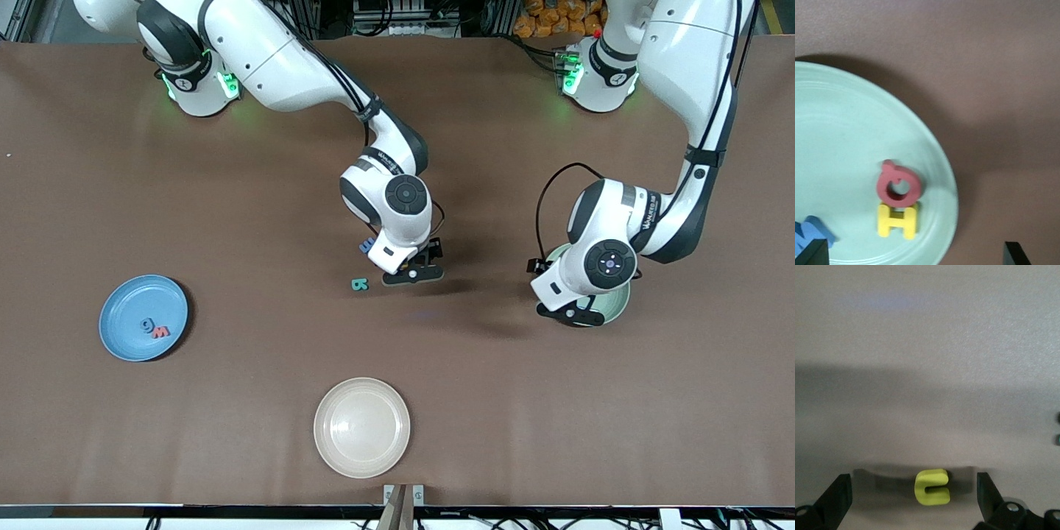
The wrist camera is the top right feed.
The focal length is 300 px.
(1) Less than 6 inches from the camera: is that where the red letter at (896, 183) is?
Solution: no
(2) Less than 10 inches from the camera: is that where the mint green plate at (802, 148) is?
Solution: yes
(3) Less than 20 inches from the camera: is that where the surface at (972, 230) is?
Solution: yes
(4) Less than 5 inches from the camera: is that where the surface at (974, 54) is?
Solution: no
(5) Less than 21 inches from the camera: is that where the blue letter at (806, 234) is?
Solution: yes
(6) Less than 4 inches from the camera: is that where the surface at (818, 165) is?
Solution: no
